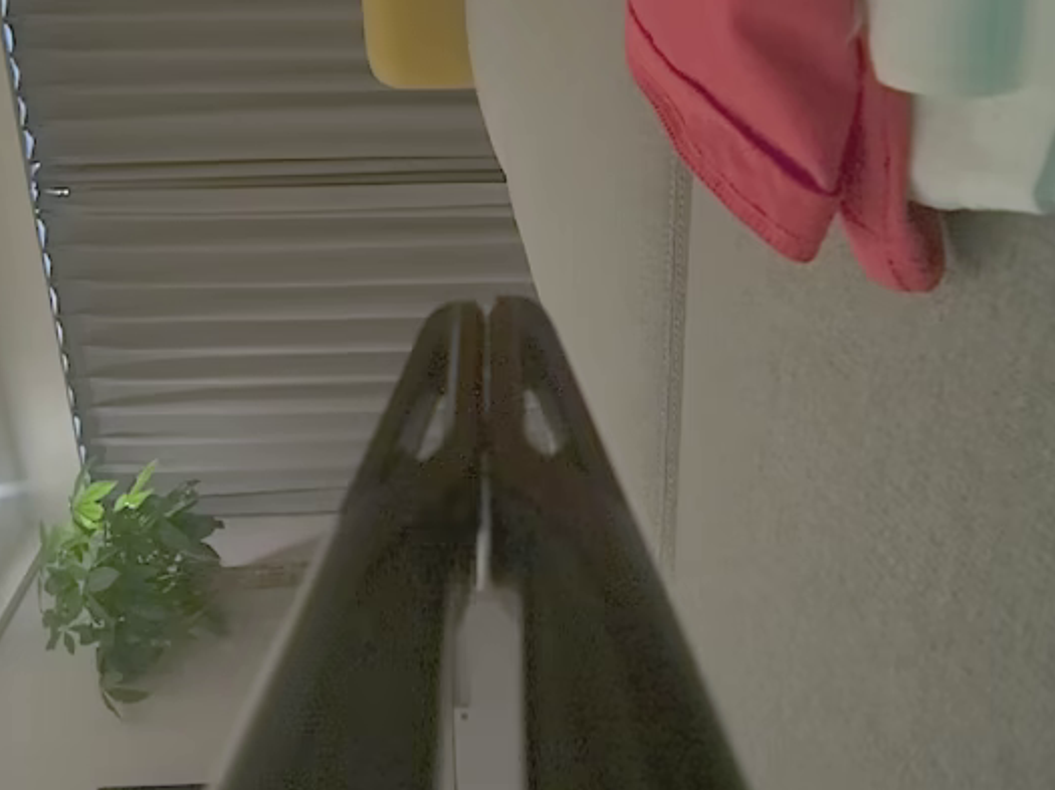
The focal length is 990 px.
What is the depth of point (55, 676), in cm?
357.3
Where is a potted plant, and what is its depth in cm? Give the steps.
Position in the image: (123, 557)
Edge pixels: (50, 640), (199, 511)
Apparent size = √((199 - 50)² + (640 - 511)²) = 197 px
Actual size ≈ 73.2 cm
Depth = focal length · actual size / apparent size = 990 · 73.2 / 197 = 367.9 cm
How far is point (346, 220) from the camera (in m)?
4.109
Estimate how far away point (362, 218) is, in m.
4.106
